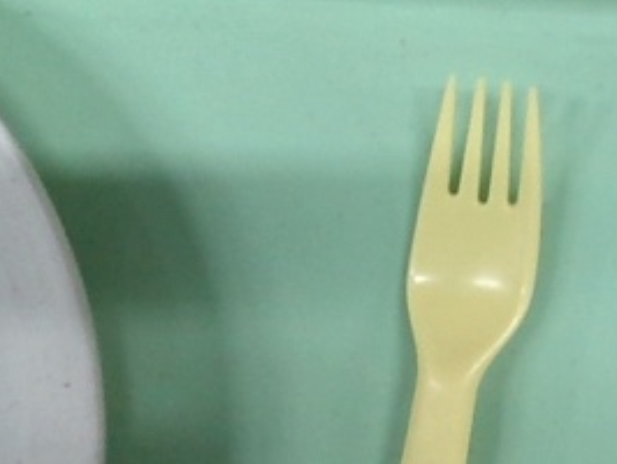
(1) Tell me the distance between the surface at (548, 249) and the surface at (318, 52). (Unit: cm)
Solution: Estimated: 6.1 centimeters.
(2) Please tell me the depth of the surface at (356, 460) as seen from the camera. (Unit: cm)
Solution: Its depth is about 18.5 centimeters.
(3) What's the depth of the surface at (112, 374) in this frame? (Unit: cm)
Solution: Roughly 19.6 centimeters.
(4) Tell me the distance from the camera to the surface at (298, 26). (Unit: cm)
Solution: Approximately 18.6 centimeters.
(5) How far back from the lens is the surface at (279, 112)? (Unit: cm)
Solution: It's roughly 18.7 centimeters from the lens.
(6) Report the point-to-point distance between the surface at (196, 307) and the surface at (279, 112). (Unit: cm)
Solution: That's roughly 4.4 centimeters.
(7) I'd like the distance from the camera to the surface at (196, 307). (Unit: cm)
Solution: That's 19.1 centimeters.
